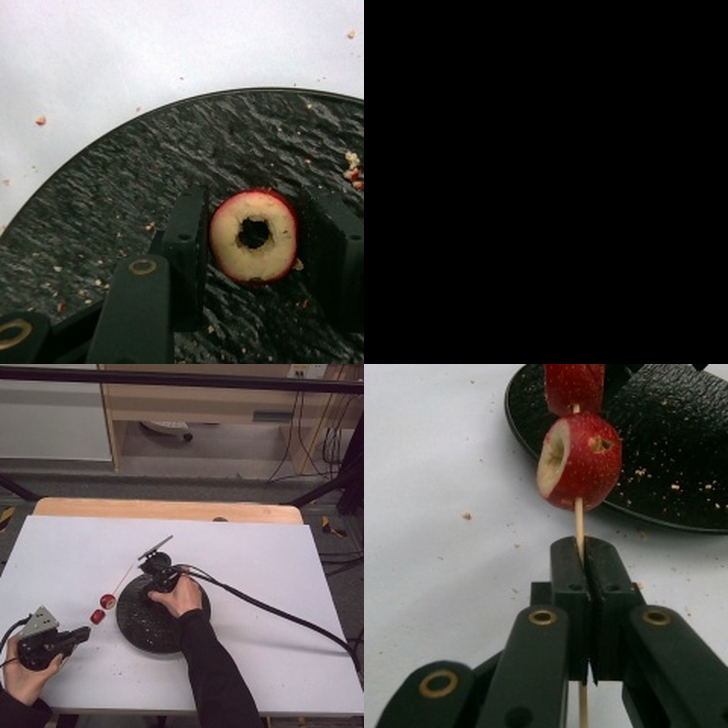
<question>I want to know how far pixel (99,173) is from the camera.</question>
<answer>5.0 inches or so.</answer>
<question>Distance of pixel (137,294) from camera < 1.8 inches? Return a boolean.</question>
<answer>false</answer>
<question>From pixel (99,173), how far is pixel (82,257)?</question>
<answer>About 1.2 inches apart.</answer>
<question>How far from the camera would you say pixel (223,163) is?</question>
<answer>I'd say 4.6 inches.</answer>
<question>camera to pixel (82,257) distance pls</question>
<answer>5.0 inches.</answer>
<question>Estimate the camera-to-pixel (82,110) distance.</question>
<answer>Its depth is about 6.3 inches.</answer>
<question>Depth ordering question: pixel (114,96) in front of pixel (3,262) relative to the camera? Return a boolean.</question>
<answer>false</answer>
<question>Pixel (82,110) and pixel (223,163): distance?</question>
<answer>My estimate is 3.1 inches.</answer>
